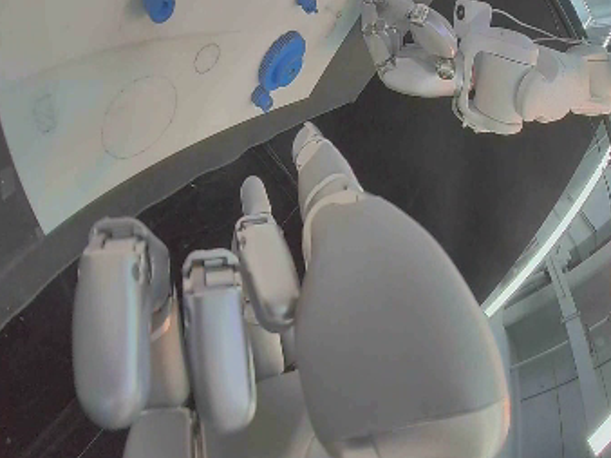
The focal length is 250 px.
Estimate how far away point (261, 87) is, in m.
0.253
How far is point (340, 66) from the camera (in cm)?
42.8
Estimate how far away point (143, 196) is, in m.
0.220
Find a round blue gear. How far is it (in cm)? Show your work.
Position in the image: (282, 62)
Edges: (264, 87), (301, 38)
Span in the image = √((301 - 264)² + (87 - 38)²) = 61 px
True span ≈ 5.8 cm
Depth = focal length × true span / span in the image = 250 × 5.8 / 61 = 23.8 cm
